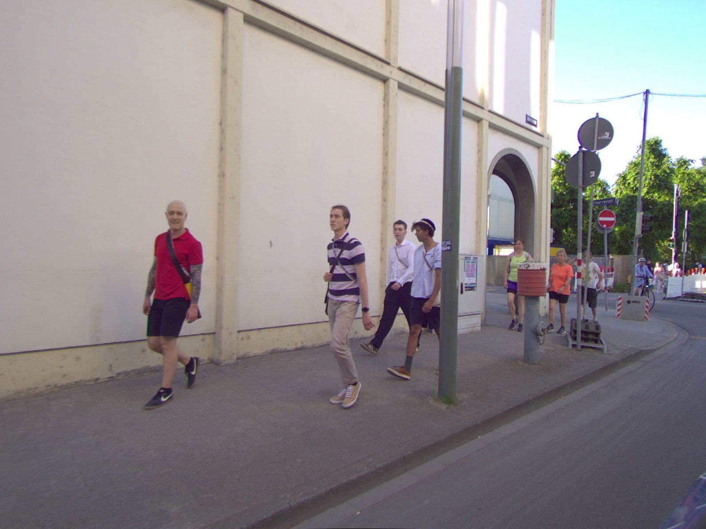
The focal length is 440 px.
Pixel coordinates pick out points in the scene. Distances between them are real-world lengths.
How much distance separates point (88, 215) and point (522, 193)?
9.53 meters

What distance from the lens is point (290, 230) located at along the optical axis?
19.5ft

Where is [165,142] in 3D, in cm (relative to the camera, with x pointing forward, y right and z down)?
(483, -205, -129)

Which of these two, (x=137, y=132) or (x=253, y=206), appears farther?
(x=253, y=206)

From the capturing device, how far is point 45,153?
162 inches

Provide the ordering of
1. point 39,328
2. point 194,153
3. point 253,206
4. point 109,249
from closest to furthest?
1. point 39,328
2. point 109,249
3. point 194,153
4. point 253,206

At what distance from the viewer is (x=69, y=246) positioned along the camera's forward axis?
4.24 m

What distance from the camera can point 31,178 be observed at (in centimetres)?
406

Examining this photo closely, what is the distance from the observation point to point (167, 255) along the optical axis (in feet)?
13.4

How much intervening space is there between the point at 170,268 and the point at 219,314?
4.19 ft

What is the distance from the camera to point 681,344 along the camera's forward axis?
8.04 meters

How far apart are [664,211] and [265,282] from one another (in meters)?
33.3

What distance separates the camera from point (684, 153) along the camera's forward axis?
35.7m

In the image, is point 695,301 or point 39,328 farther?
point 695,301

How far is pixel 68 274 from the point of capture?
13.9 ft

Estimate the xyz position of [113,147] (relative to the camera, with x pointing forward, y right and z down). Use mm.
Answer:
(4493, -2433, -1148)

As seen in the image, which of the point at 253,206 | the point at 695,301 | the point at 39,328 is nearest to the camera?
the point at 39,328

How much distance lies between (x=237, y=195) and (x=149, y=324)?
1798mm

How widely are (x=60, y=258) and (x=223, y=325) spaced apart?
5.76ft

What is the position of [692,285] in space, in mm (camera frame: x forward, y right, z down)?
(21998, 17348, 1035)

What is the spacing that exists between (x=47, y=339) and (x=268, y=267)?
7.96 ft

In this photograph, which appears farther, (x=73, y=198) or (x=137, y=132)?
(x=137, y=132)

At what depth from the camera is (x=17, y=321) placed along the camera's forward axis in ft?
13.1
